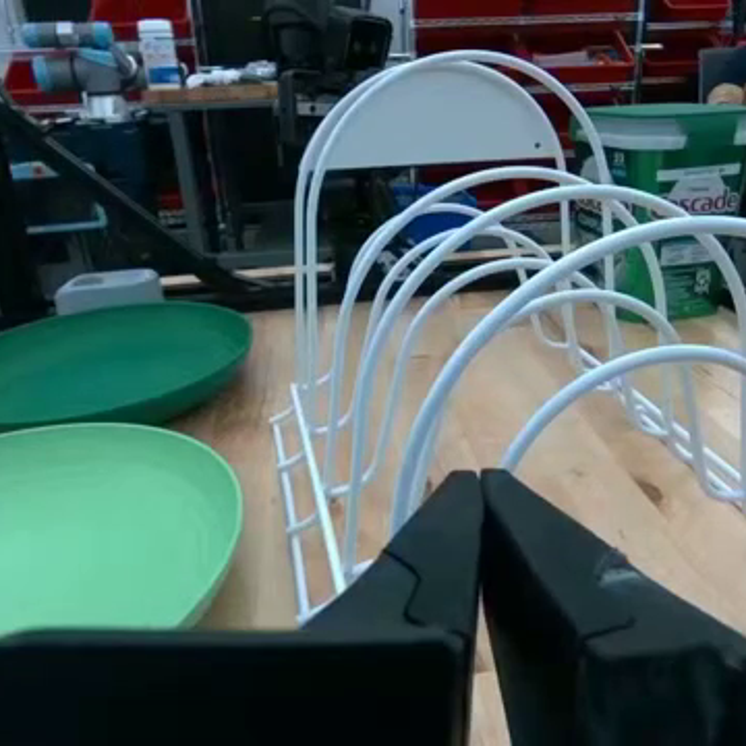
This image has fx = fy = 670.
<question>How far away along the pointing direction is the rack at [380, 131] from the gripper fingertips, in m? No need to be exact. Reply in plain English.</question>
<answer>To be level with the rack at [380, 131], the gripper must still advance 0.34 m.</answer>
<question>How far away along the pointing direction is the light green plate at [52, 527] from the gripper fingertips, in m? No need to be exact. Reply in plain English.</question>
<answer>To be level with the light green plate at [52, 527], the gripper must still advance 0.24 m.</answer>
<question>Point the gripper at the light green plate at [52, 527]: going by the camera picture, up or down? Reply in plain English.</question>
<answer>Seen from the hand camera, aiming at the light green plate at [52, 527] calls for a shift down.</answer>
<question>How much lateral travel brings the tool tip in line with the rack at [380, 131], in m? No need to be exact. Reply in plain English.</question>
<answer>Laterally, the rack at [380, 131] lies away from the gripper tips by 0.03 m to the left.</answer>
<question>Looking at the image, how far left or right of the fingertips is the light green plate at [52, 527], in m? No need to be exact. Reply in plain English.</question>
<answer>Measured sideways from the fingers, the position of the light green plate at [52, 527] is 0.23 m to the left.</answer>
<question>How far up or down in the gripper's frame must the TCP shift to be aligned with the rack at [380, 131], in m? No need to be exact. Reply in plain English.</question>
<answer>The up/down move of the end effector in its own frame that lines it up with the rack at [380, 131] is 0.05 m up.</answer>
